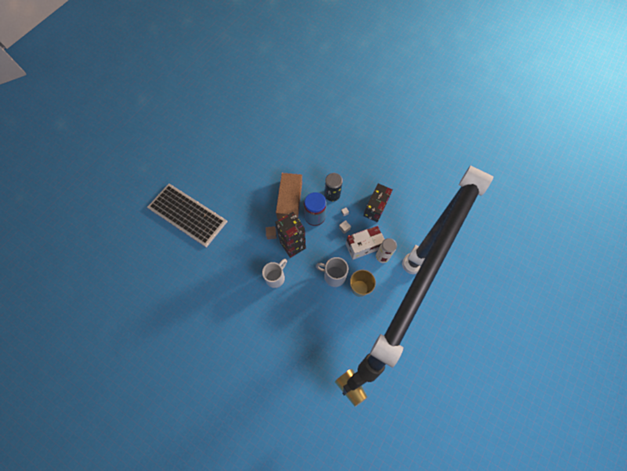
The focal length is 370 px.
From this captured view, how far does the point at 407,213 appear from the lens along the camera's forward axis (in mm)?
1461

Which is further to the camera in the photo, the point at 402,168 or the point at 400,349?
the point at 402,168

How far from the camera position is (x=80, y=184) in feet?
4.936

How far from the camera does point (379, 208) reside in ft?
4.530

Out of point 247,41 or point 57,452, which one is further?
point 247,41

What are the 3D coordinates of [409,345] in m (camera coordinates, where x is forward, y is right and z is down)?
(1.278, 0.336, 0.383)

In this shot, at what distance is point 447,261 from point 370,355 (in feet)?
1.996

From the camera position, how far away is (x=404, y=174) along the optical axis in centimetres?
152.5

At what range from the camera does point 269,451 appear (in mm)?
1159

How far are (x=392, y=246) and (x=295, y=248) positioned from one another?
34.4 centimetres

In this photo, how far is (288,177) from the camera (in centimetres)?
144.8

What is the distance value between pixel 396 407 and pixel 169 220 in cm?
106.7

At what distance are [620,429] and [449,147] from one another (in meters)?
1.155

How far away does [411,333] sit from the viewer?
4.240ft

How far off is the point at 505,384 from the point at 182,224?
1.293 meters

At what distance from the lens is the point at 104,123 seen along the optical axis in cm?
161.6

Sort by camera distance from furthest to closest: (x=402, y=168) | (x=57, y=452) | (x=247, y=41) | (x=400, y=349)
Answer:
(x=247, y=41) → (x=402, y=168) → (x=57, y=452) → (x=400, y=349)

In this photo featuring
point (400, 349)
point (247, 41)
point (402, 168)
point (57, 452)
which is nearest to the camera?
point (400, 349)

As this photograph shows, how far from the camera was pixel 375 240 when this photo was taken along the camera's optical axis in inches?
52.52

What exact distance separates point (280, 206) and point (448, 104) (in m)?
0.919

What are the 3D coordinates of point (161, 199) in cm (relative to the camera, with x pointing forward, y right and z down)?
(146.2, -60.7, -14.3)

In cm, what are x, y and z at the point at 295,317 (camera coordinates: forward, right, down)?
(131.1, -6.3, 29.4)
